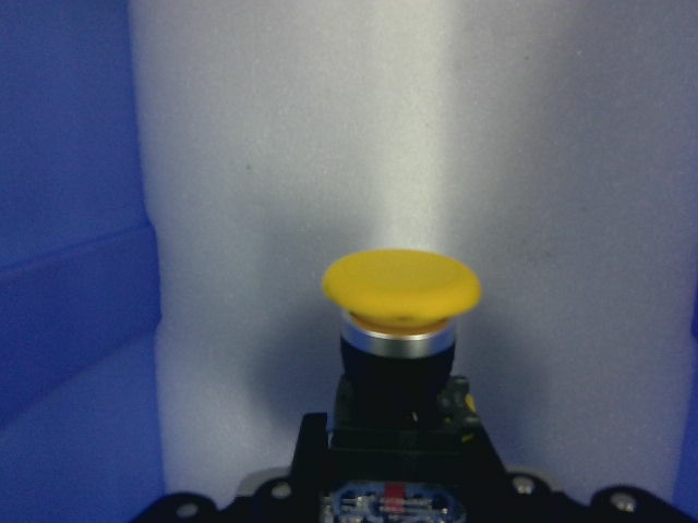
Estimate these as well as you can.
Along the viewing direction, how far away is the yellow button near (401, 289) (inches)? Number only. 5.1
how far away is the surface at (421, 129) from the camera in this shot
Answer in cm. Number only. 15.4
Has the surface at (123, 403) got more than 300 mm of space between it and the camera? No
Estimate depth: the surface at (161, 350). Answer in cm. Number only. 17.3
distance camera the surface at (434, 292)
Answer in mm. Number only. 128
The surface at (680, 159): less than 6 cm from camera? No
